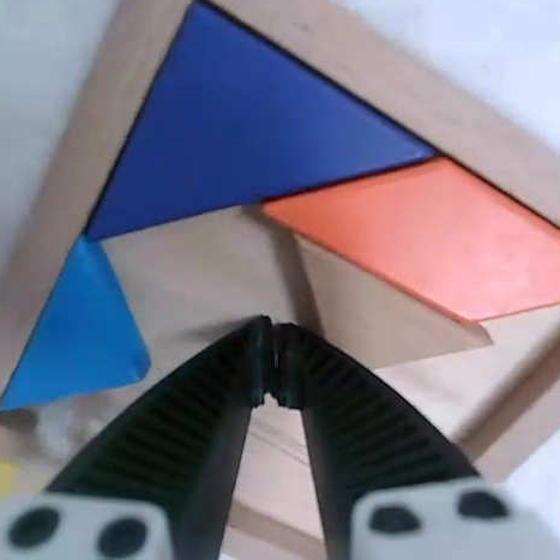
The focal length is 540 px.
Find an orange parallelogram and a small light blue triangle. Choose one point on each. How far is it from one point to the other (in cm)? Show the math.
Orange parallelogram: pixel (455, 236), depth ≈ 10.7 cm
Small light blue triangle: pixel (84, 332), depth ≈ 11.8 cm
Offset in the image plane ≈ 8.1 cm
Depth offset = 11.8 − 10.7 = 1.1 cm
Total distance = √(offset in the image plane² + depth offset²) = √(8.1² + 1.1²) = 8.2 cm
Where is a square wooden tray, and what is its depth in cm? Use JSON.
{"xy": [515, 142], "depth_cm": 9.9}
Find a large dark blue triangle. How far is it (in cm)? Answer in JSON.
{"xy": [252, 142], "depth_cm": 9.9}
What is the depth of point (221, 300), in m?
0.121
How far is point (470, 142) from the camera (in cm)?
9.9
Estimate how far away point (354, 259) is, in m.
0.109
